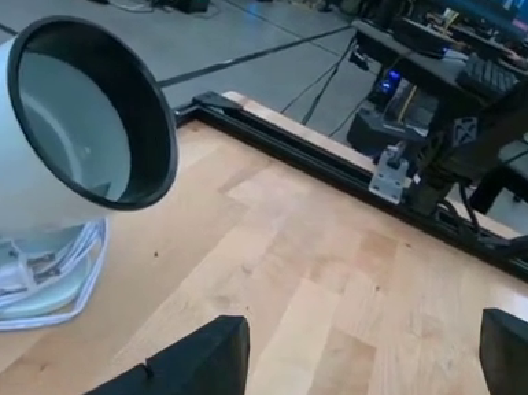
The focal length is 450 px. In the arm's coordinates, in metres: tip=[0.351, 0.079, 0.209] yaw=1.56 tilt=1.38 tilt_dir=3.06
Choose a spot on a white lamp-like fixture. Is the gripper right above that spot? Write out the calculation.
White lamp-like fixture: pixel (30, 146)
Where the gripper would land: below the image
Gap right in the image ~ -0.138 m
Gap up in the image ~ 0.115 m
Image right, in the arm's axes = (cos(yaw), sin(yaw)) = (cos(1.56), sin(1.56)) = (0.011, 1.000)
Image up, in the arm's axes = (-sin(yaw), cos(yaw)) = (-1.000, 0.011)
Move = gap right * image right + gap up * image up = -0.138 * (0.011, 1.000) + 0.115 * (-1.000, 0.011) = (-0.117, -0.137) m
Goal = tip + move = (0.351, 0.079) + (-0.117, -0.137) = (0.234, -0.058) m
Length of the move = sqrt((-0.117)**2 + (-0.137)**2) = 0.180 m
Lined up (within 0.02 m)? 0.180 >= 0.02, so no
